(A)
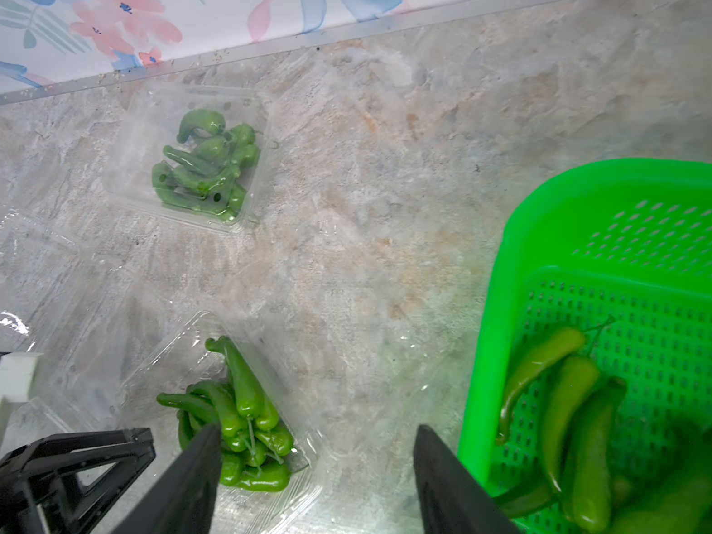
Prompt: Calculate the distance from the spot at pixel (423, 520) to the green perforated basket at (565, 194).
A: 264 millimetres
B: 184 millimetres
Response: B

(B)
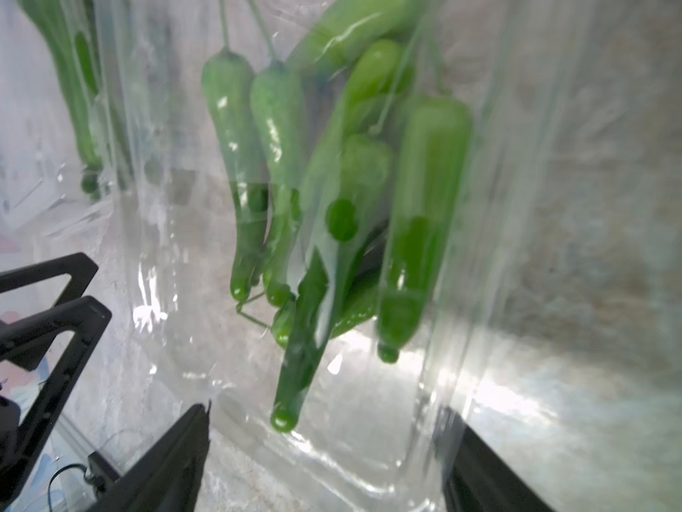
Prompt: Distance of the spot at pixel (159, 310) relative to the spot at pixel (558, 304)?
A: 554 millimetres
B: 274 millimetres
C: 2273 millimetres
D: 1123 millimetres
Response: B

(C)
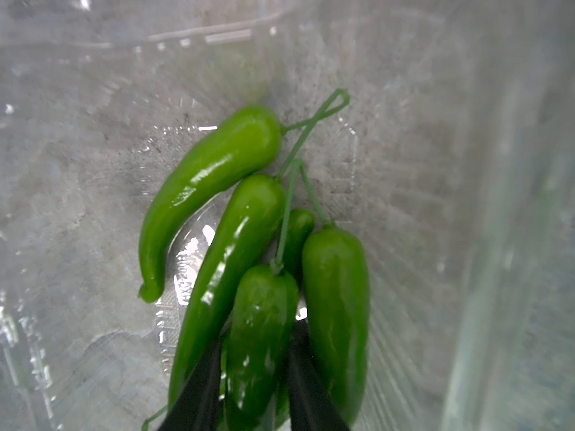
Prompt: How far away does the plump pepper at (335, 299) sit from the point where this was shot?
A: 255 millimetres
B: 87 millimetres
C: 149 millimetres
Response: B

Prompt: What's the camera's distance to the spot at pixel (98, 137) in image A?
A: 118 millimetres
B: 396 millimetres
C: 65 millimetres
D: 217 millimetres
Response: B

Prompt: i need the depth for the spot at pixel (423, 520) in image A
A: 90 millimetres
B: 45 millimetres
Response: A

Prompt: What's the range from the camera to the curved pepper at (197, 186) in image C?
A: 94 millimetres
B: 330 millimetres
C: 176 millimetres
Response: A

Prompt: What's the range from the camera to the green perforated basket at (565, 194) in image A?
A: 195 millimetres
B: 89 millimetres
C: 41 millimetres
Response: A

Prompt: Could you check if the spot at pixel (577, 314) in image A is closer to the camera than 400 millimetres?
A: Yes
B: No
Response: A

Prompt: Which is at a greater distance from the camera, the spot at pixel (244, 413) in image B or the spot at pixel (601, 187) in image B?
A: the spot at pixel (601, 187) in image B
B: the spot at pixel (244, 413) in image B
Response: B

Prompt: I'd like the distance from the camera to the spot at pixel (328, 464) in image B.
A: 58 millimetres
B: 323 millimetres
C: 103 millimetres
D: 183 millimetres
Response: D

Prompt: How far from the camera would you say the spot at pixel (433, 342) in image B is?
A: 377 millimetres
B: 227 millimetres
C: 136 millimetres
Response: C

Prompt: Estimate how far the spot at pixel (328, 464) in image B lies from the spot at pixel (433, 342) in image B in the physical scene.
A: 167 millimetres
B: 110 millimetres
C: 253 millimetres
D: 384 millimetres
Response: B

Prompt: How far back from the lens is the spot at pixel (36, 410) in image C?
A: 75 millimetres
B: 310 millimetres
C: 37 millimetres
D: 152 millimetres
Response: D

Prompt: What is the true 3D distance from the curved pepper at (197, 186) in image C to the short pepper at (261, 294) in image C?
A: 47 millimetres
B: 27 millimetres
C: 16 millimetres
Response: A

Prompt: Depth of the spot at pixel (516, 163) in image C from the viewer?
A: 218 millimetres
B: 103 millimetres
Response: B

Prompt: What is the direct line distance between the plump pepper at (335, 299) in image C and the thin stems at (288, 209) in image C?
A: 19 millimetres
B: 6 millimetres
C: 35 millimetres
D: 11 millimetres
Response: C

